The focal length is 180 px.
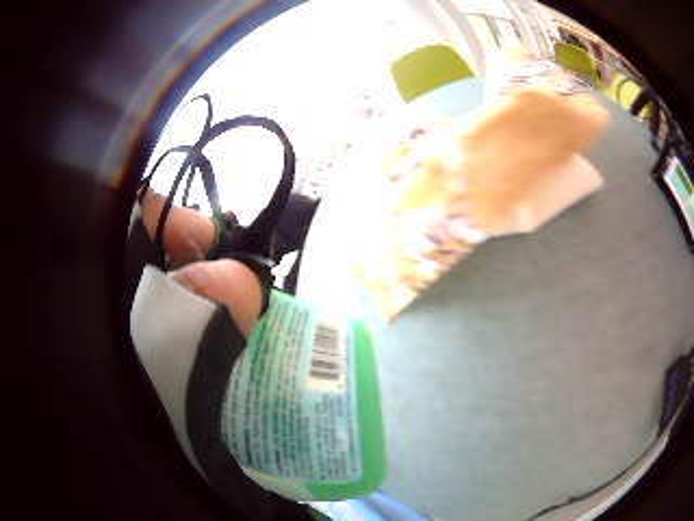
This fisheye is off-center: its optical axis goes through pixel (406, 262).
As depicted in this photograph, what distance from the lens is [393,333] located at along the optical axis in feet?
0.648

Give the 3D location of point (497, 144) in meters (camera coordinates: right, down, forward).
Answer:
(0.067, -0.087, 0.100)

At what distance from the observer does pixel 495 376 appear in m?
0.126

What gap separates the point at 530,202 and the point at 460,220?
6.3 cm

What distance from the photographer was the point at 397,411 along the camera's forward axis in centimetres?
16.3

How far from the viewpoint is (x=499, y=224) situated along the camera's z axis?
139 millimetres

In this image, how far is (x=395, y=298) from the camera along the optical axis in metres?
0.178

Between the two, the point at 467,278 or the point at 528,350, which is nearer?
the point at 528,350

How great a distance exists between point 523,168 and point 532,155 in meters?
0.013

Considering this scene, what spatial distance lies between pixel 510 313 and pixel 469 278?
0.051m

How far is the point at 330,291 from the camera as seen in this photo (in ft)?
0.802

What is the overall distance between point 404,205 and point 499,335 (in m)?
0.151

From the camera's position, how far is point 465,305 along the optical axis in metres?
0.160

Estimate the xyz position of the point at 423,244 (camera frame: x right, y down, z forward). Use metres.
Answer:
(0.016, -0.017, 0.161)

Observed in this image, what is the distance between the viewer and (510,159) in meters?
0.102

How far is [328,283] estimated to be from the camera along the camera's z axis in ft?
0.832

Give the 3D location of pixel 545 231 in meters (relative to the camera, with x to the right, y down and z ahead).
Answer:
(0.128, -0.029, 0.130)

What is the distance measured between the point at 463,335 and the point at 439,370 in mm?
44

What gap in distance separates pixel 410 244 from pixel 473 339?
10.7 centimetres
